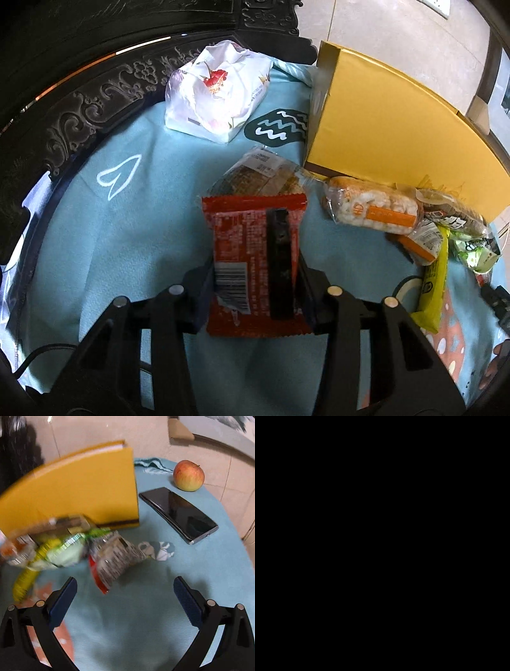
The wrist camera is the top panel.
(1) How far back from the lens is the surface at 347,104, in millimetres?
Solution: 116 mm
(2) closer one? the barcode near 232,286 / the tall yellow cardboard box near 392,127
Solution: the barcode
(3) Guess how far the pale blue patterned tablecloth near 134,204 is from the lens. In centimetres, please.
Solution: 13.1 cm
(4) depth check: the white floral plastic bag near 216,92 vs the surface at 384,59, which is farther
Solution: the surface at 384,59
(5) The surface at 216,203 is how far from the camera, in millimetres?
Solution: 97 mm
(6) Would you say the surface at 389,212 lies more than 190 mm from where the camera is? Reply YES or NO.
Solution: NO
